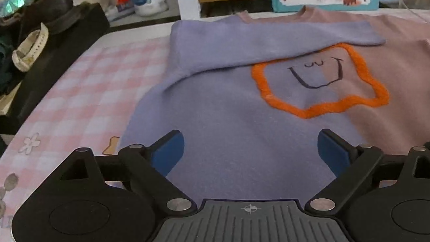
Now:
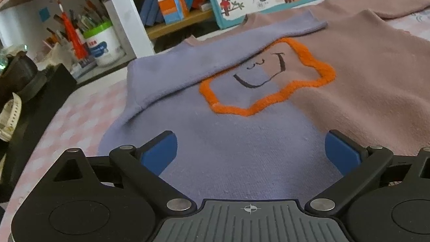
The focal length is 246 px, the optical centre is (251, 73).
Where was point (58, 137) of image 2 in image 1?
[82, 81]
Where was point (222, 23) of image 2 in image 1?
[277, 6]
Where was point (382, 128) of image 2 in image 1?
hidden
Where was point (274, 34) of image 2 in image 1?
[334, 36]
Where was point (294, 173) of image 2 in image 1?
hidden
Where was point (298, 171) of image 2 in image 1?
hidden
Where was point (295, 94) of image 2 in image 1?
[352, 109]
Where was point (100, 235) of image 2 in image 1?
on the gripper
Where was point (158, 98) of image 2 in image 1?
[205, 70]
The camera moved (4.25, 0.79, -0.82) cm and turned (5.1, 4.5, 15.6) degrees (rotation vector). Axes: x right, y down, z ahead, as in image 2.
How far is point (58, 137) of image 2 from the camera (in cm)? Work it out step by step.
In image 1: (82, 81)
Lens distortion: too large to triangulate
Depth ≈ 28.9 cm
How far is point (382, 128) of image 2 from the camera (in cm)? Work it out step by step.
In image 1: hidden, so can't triangulate
Depth ≈ 15.1 cm
